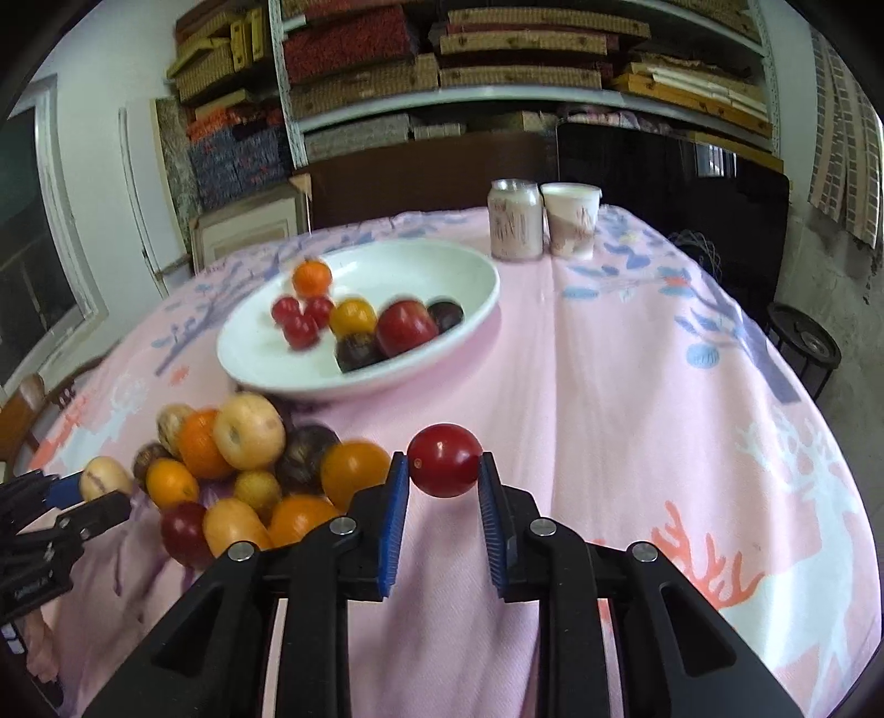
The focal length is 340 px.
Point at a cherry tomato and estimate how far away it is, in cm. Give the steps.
Location: (445, 459)
Edge pixels: (435, 497), (450, 424)
Size in pixels = sqrt((450 - 435)^2 + (497 - 424)^2) = 75 px
Real size ≈ 3.0 cm
Depth = focal length * real size / size in pixels = 340 * 3.0 / 75 = 13.6 cm
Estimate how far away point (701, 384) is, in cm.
18.4
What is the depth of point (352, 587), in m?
0.062
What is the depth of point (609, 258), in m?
0.355
